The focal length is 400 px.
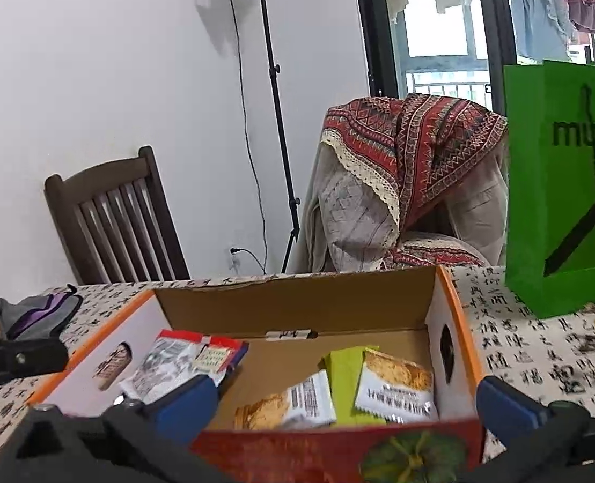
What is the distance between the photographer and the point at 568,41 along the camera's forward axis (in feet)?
5.627

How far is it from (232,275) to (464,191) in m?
1.012

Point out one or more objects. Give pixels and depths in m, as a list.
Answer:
- green packet [347, 380]: 0.296 m
- green paper bag [578, 187]: 0.317 m
- biscuit packet [395, 385]: 0.275 m

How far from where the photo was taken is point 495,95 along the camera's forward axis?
1.621 m

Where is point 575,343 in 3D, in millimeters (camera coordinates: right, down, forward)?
(269, 95, 311)

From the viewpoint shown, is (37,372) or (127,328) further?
(127,328)

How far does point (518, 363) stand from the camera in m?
0.306

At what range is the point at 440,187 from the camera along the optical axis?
95.1 centimetres

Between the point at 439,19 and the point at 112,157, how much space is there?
2.322 m

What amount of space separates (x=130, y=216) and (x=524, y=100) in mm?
1001

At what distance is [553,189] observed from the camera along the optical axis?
1.060 ft

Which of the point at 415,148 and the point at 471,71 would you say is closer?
the point at 415,148

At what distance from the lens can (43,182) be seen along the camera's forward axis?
2.588 ft

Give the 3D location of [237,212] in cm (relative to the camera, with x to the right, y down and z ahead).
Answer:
(-26.2, -12.9, 174.2)

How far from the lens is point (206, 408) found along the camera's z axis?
0.389ft

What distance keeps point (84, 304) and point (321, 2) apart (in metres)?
1.555

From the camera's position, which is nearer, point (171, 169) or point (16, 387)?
point (16, 387)

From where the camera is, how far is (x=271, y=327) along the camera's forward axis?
43.1 centimetres
